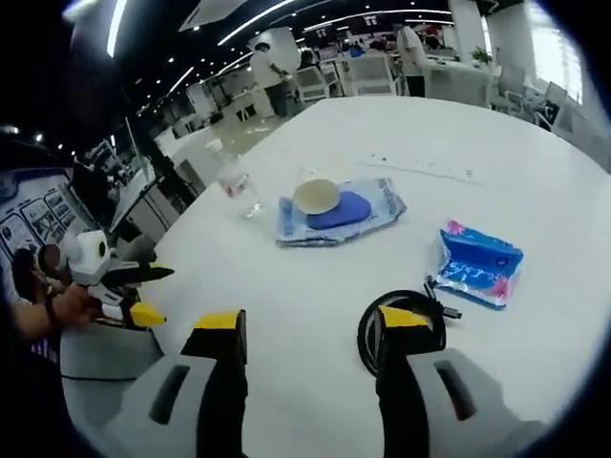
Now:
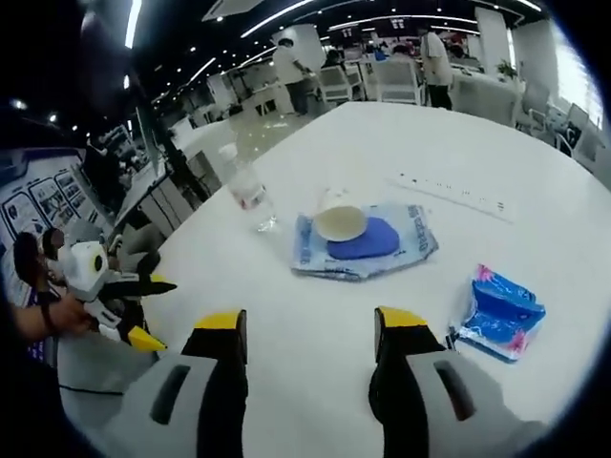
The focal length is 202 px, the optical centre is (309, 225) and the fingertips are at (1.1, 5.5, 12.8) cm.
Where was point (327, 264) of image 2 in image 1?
[308, 234]
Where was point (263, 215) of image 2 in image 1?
[248, 202]
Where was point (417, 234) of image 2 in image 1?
[387, 200]
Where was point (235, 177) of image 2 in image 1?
[222, 168]
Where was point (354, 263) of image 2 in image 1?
[331, 231]
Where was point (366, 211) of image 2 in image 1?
[340, 187]
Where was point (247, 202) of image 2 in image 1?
[233, 189]
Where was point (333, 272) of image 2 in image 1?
[313, 240]
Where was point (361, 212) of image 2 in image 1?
[333, 185]
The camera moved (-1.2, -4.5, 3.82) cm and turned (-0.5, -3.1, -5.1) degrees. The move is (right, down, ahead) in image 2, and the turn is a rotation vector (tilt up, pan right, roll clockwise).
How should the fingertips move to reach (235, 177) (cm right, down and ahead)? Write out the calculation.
Same point in image 1: (222, 168)
Lens distortion: too large to triangulate
Depth ≈ 30.8 cm
Right of the camera ≈ -12.0 cm
Down from the camera ≈ -7.8 cm
Offset = (right, down, depth) − fingertips = (-12.0, -7.8, 30.8) − (1.1, 5.5, 12.8) = (-13.1, -13.3, 18.0) cm
Would the fingertips close on that exact spot? no
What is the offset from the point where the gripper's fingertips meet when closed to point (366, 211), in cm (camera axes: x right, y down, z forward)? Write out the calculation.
Same point in image 1: (340, 187)
Lens distortion: small
Corrected for the turn = (340, 187) rotated by (0.5, 3.1, 5.1) degrees = (355, 188)
Shift in y = 188 − 211 = -23 px
Pixels from centre = 188 − 225 = -37 px
Depth = (focal length × move down − pixels from centre × move ahead) ÷ shift = (202 × (-4.5) − (-37) × 3.82) ÷ (-23) = (-909 − (-141.34)) ÷ (-23) = -767.66 ÷ (-23) = 33.4 cm
Right of the camera ≈ 9.7 cm
Down from the camera ≈ -2.5 cm
Offset = (right, down, depth) − fingertips = (9.7, -2.5, 33.4) − (1.1, 5.5, 12.8) = (8.6, -8.0, 20.6) cm
Would the fingertips close on that exact spot? no
